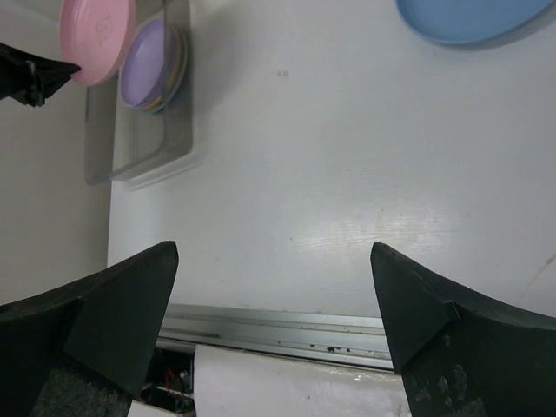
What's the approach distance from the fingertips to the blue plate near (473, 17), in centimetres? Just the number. 33.9
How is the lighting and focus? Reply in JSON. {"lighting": "dim", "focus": "slightly soft"}
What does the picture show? A gripper's dark jaws reach over a white table with a blue dish on it, while another gripper holds a pink dish by a clear bin of stacked dishes.
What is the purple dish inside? A clear plastic bin
